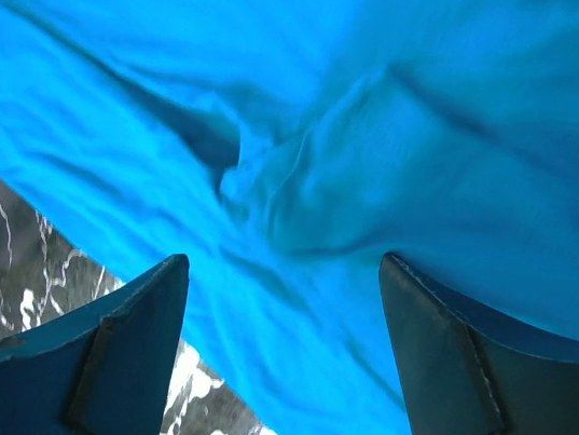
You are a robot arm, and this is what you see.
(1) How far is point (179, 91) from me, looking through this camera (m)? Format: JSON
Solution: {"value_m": 0.184}
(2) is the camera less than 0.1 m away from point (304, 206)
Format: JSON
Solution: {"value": false}
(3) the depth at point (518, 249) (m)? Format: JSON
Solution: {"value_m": 0.142}
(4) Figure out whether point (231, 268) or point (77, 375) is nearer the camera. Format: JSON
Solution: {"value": "point (77, 375)"}
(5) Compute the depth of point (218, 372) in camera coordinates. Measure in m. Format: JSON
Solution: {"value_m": 0.229}
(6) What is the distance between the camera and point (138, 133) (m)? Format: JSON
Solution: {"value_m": 0.201}
